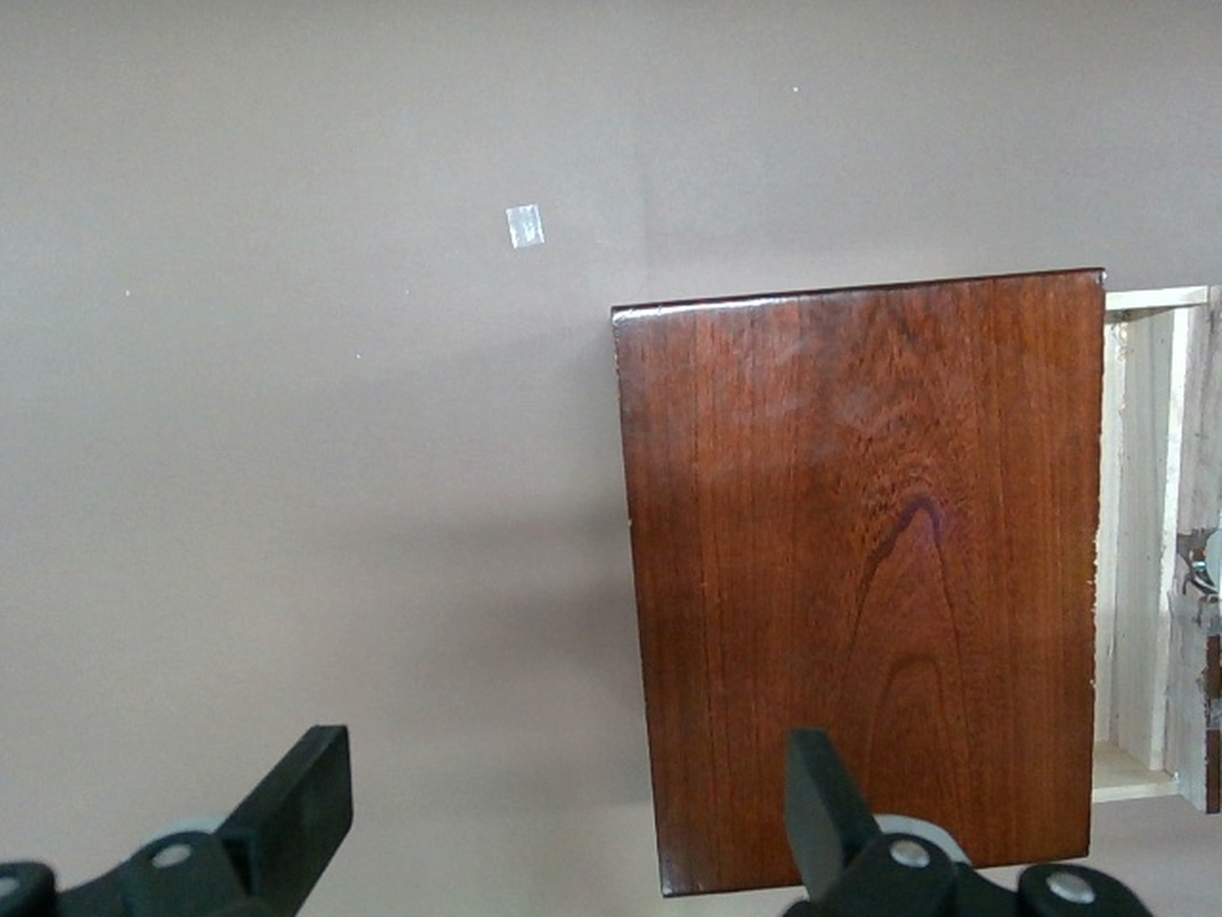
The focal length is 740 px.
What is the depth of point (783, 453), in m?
0.391
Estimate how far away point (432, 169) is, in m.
0.561
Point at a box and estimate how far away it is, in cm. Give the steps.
Location: (869, 575)
Opposite edges: (636, 601), (1094, 564)
Apparent size = sqrt((1094 - 636)**2 + (601 - 564)**2) = 459 px
Physical size ~ 25.3 cm
Depth = focal length * physical size / apparent size = 740 * 25.3 / 459 = 40.8 cm
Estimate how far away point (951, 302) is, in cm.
38.0
